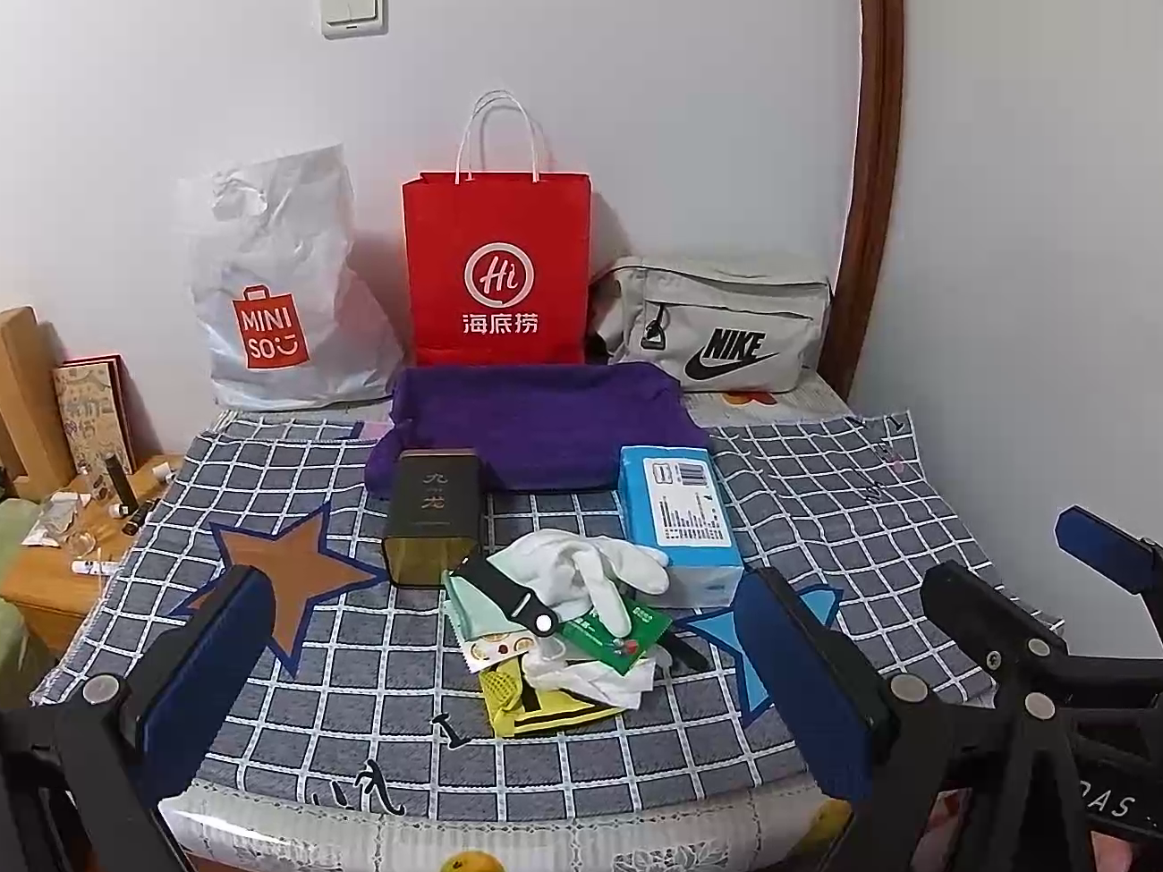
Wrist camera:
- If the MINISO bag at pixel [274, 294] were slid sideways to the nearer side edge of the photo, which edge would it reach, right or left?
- Left.
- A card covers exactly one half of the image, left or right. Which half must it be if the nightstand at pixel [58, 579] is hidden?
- Left.
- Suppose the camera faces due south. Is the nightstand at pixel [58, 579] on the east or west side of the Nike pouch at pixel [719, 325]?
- East.
